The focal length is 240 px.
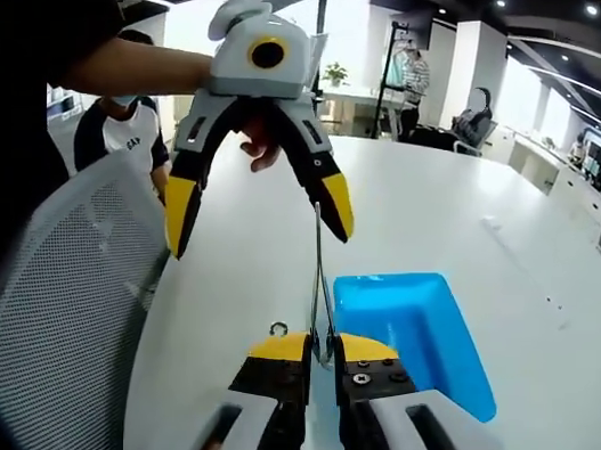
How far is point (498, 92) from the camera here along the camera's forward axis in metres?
2.741

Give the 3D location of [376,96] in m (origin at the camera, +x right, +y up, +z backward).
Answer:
(0.709, 1.255, -2.008)

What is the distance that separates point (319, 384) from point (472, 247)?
335 millimetres

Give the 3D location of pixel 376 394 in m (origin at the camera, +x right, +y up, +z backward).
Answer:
(0.022, -0.053, -0.058)

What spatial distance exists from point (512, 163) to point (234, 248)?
11.137ft

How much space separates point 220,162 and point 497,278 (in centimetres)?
61.5

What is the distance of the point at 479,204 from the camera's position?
0.457 metres

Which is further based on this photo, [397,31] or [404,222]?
[397,31]

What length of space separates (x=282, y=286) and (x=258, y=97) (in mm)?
202

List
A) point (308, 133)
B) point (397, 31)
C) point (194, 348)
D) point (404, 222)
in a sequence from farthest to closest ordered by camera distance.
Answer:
point (397, 31)
point (404, 222)
point (194, 348)
point (308, 133)

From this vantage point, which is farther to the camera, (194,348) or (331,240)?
(331,240)

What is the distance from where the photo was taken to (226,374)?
18.6cm

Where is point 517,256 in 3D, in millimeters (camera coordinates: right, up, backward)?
(403, -61, -313)

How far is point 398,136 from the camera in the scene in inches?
85.97

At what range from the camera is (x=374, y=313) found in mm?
240

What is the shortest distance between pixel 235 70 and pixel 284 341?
0.566 feet

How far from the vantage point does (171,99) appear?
2933mm

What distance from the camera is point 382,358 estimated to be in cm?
8.0

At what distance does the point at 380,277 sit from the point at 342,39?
13.834ft

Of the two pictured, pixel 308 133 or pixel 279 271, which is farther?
pixel 279 271

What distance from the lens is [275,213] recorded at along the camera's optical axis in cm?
38.9

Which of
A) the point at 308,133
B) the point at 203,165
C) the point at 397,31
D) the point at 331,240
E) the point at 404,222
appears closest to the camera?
the point at 203,165

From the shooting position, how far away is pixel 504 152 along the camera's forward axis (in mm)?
2168
